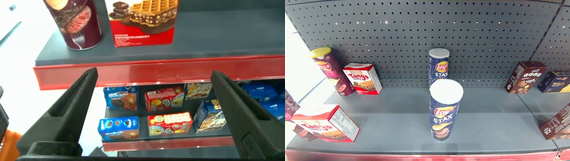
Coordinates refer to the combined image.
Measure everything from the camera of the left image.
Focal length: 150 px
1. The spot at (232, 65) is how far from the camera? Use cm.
Maybe 22.6 cm.
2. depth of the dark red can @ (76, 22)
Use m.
The depth is 0.207 m.
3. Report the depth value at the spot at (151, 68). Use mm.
Approximately 226 mm.
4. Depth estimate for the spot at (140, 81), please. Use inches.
Somewhere near 9.2 in.
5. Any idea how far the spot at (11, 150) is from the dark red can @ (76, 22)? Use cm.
Close to 28.9 cm.
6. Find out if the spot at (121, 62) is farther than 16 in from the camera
No.
